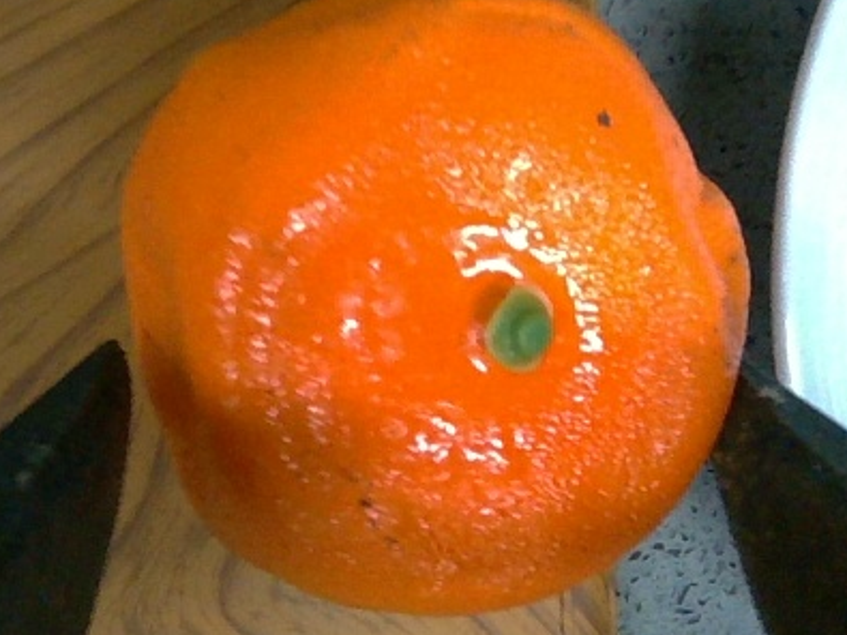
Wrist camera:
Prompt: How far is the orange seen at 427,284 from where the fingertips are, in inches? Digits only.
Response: 1.0

